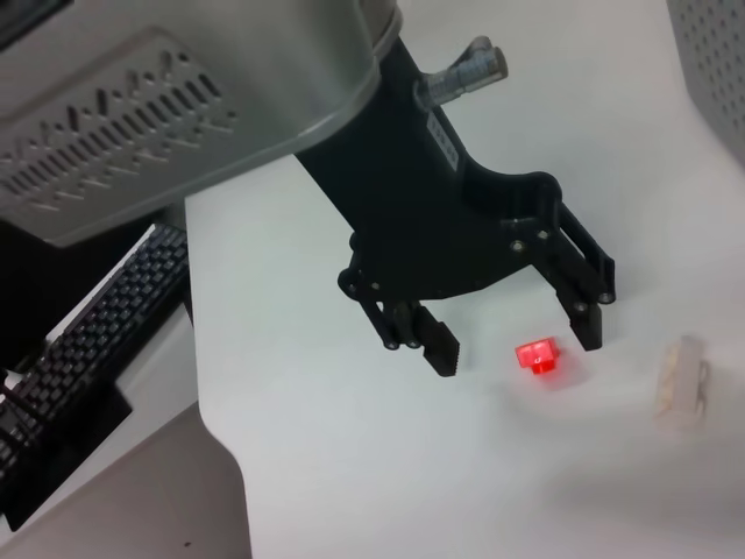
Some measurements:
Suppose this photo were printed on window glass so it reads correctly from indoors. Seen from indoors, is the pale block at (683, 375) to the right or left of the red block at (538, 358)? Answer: right
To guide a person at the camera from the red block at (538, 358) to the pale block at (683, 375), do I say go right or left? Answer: right
